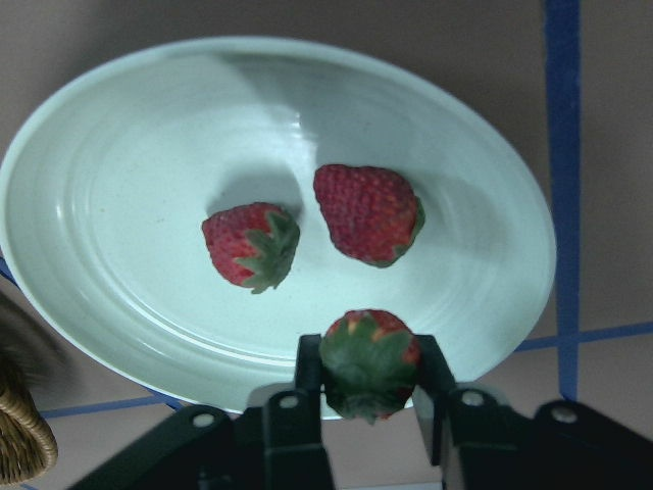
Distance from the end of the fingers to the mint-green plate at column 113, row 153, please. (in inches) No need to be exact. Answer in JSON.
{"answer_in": 4}

